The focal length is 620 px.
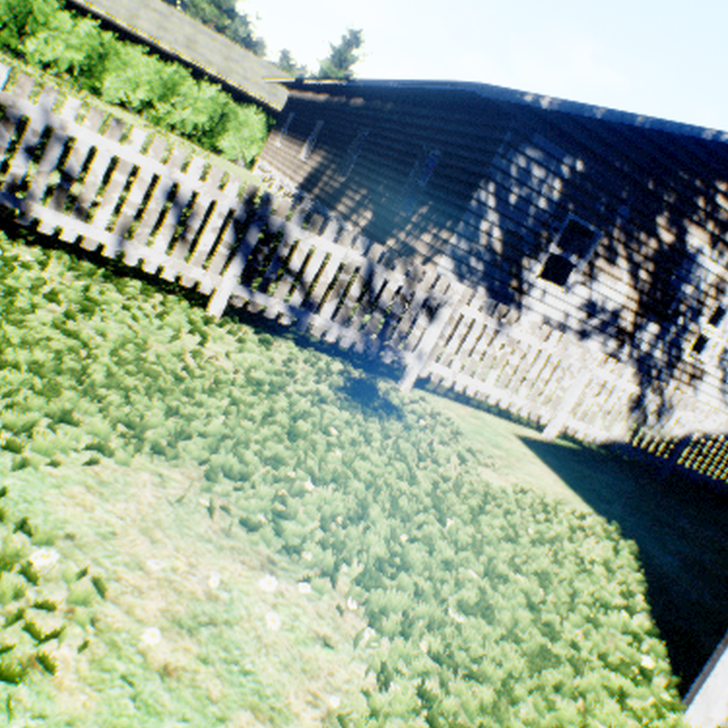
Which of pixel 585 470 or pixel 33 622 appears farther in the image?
pixel 585 470

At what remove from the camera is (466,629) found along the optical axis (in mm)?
3539

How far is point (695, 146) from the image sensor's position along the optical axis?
1218 cm

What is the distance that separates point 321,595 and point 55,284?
3.69 meters

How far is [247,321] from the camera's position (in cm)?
714

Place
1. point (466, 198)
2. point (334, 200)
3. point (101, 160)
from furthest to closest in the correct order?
1. point (334, 200)
2. point (466, 198)
3. point (101, 160)

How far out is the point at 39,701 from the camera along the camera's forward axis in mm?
2175

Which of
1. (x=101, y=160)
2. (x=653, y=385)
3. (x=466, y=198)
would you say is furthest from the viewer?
(x=466, y=198)

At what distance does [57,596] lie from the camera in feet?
8.40

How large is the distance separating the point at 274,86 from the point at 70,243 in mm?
30742

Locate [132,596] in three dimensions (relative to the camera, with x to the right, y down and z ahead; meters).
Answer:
(-0.94, 0.94, 2.74)

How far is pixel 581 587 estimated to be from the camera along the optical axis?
15.6 feet

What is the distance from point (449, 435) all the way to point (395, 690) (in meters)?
3.98

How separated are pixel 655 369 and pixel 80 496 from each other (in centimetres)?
1395

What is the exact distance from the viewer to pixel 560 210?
38.8ft

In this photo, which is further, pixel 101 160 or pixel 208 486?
pixel 101 160

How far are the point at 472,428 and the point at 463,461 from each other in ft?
4.34

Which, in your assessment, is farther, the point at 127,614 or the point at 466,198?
the point at 466,198

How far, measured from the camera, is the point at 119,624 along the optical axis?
259cm

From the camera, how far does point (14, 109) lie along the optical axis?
5301mm

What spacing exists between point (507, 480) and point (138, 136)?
4.86m

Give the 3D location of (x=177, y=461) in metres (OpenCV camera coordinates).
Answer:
(-1.05, 0.53, 3.71)

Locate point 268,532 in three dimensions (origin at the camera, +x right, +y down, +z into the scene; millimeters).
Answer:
(-498, 885, 3503)
